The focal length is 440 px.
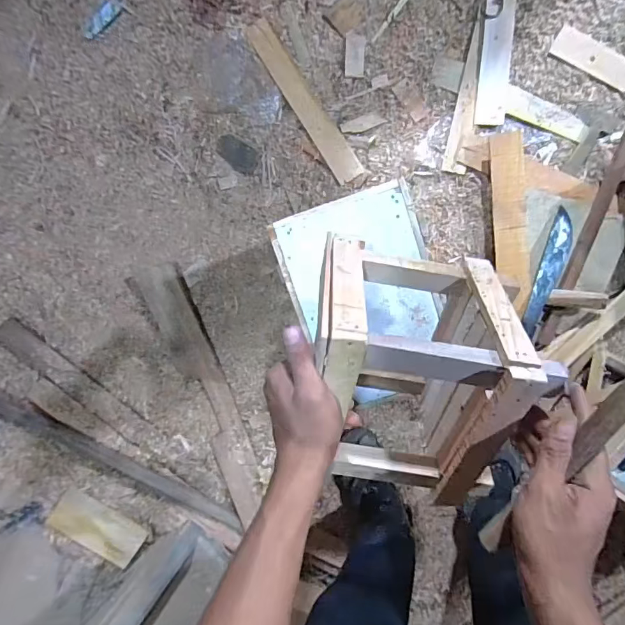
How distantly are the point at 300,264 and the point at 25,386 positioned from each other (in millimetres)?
723

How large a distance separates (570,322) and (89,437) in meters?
1.03

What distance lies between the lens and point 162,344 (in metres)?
0.93

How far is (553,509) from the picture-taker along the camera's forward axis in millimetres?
312

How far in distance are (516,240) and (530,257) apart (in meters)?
0.04

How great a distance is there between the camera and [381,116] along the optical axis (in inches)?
33.46

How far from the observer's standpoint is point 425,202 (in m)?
0.86

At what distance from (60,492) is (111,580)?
0.773 feet

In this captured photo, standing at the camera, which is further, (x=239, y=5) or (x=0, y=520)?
(x=0, y=520)

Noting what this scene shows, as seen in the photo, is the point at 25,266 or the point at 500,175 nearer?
the point at 500,175

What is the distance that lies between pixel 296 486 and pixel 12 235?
2.837 feet

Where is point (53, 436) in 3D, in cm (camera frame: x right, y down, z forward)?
(-55.9, 26.8, 94.3)

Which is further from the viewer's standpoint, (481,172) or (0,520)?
(0,520)

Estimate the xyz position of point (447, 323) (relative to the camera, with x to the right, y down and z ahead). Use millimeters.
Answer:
(153, 12, 491)

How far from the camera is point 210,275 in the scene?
929 millimetres

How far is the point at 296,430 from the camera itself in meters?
0.35

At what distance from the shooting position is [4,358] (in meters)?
0.93

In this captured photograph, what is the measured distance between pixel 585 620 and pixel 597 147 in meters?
0.82

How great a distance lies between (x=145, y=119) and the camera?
879 mm

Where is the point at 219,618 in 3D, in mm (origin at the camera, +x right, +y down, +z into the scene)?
(-62, 204, 287)

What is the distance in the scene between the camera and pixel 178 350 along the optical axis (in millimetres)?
934
